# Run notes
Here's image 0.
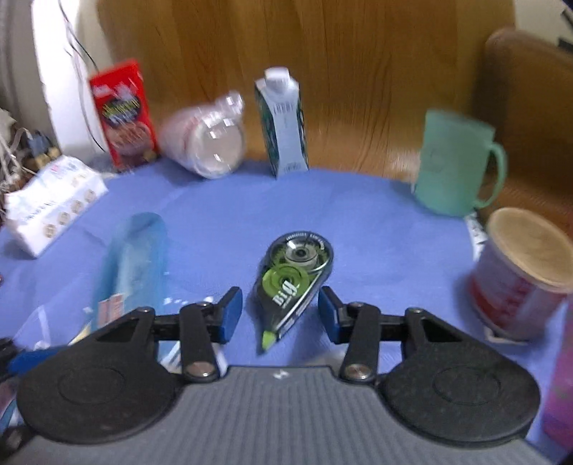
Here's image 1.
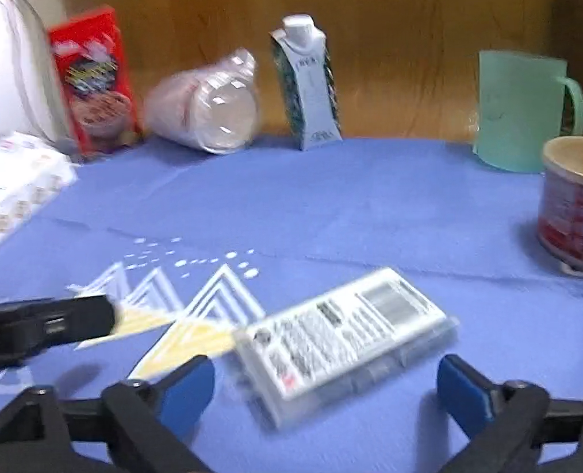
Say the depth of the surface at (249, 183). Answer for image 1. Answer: 365 mm
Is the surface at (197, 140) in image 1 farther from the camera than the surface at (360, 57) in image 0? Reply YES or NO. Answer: YES
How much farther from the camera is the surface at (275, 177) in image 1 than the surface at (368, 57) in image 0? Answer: 114 mm
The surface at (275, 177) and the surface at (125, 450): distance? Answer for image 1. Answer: 313 mm
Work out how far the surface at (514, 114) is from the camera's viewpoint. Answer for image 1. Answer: 313 mm
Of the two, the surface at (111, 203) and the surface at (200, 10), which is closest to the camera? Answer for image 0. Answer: The surface at (200, 10)
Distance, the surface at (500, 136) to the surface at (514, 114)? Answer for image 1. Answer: 24 mm
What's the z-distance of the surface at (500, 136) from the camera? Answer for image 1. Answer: 326 mm
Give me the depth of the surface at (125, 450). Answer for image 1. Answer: 71 mm
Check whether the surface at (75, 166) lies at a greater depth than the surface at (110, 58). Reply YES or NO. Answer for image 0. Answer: NO
